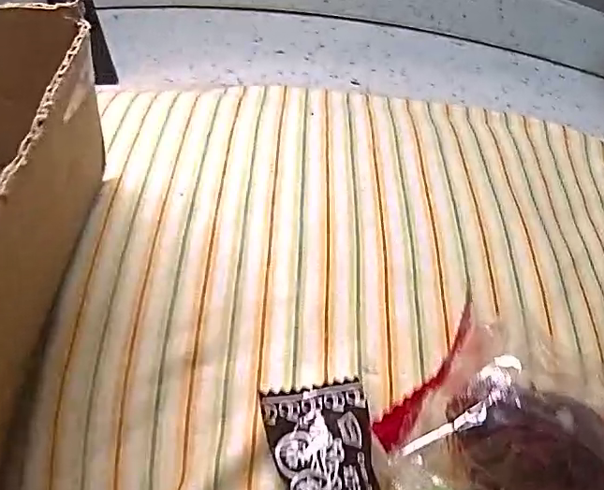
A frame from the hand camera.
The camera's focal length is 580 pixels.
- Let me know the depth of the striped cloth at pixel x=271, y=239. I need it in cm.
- The striped cloth at pixel x=271, y=239 sits about 19.0 cm away.
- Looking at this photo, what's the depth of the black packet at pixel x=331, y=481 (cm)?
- It's about 13.3 cm away.
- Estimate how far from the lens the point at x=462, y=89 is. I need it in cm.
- Roughly 33.1 cm.
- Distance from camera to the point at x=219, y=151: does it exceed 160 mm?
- Yes
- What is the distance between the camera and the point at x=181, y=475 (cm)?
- About 13.5 cm.
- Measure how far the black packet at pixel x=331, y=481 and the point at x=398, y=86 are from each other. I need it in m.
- roughly 0.247 m
